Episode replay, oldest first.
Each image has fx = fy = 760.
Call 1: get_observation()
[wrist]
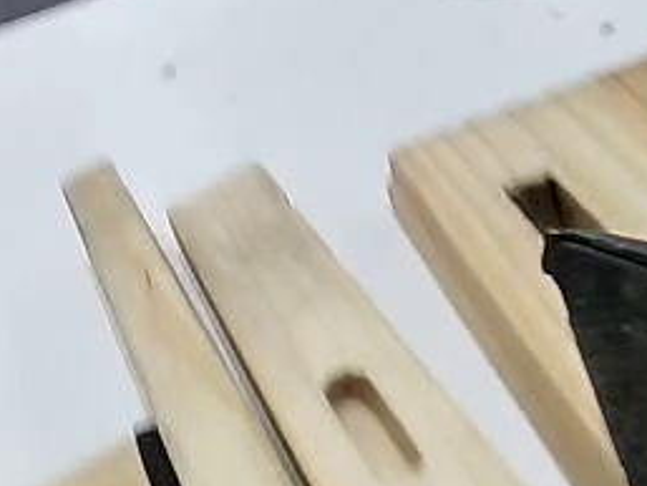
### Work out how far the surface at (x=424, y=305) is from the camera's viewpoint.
23.8 cm or so.

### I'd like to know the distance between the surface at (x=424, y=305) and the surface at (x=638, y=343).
approx 15.5 cm

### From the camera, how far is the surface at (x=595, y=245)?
I'd say 9.2 cm.

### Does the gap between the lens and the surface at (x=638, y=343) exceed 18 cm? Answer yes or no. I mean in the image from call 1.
No

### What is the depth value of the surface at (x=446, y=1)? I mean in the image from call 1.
Somewhere near 38.0 cm.

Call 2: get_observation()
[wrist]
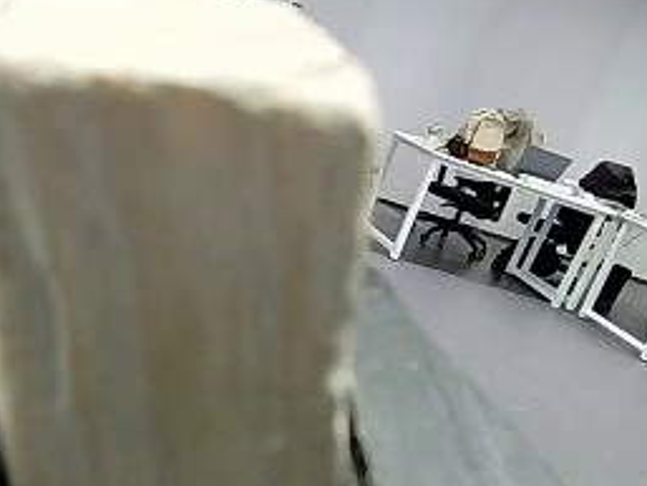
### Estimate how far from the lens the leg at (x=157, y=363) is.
I'd say 5.5 cm.

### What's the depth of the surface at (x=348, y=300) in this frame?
Around 5.6 cm.

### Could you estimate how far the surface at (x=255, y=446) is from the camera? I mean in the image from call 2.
About 5.8 cm from the camera.

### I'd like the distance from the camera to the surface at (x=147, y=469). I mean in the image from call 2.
The depth is 5.8 cm.

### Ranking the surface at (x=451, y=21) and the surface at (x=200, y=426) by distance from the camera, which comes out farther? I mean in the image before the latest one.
Farther: the surface at (x=451, y=21)

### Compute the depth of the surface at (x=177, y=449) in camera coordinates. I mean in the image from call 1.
18.0 cm.

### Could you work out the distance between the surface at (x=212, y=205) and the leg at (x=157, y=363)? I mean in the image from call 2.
roughly 1.3 cm

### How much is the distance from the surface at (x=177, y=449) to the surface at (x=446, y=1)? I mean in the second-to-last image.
That's roughly 27.8 cm.

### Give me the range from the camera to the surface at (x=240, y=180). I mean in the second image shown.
Maybe 5.1 cm.

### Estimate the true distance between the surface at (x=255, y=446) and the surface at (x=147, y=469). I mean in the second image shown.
Best guess: 0.9 cm.

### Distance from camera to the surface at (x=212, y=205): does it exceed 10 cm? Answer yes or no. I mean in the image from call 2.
No

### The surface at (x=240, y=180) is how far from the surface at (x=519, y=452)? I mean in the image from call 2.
About 3.1 cm apart.

